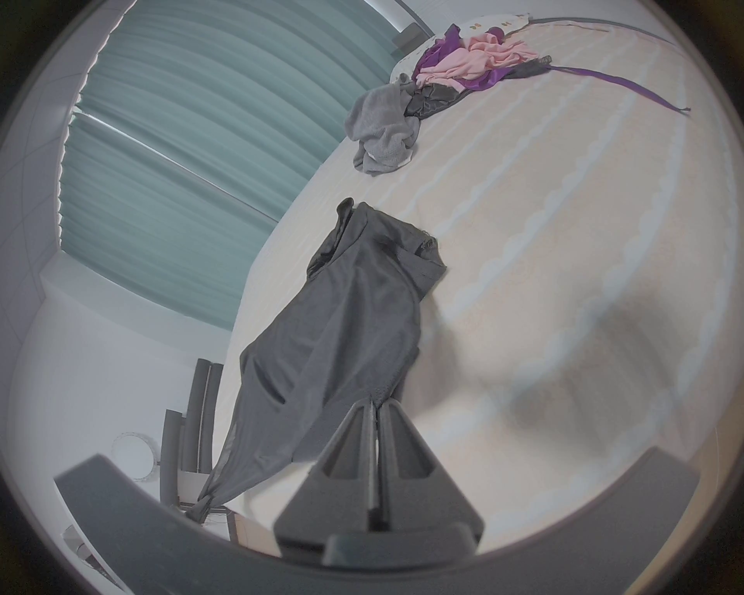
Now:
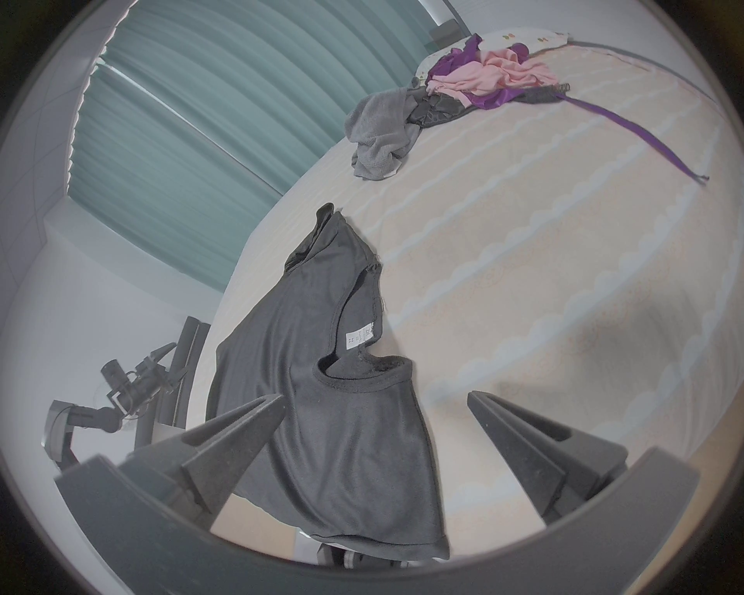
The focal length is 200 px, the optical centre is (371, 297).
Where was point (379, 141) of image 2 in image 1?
[388, 130]
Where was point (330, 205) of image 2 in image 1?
[349, 199]
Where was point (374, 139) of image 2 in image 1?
[383, 129]
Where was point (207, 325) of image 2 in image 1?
[220, 365]
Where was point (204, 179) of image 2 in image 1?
[197, 217]
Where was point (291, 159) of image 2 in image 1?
[280, 184]
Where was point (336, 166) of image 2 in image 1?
[334, 176]
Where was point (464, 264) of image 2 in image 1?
[533, 214]
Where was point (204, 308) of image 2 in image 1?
[213, 348]
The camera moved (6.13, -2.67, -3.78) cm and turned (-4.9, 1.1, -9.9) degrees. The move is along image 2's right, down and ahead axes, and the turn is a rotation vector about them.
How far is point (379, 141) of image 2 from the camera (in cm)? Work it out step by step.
Same point in image 1: (388, 130)
Lens distortion: too large to triangulate
Depth: about 29.2 cm
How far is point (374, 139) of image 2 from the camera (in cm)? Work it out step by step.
Same point in image 1: (383, 129)
Lens distortion: too large to triangulate
Depth: about 29.3 cm
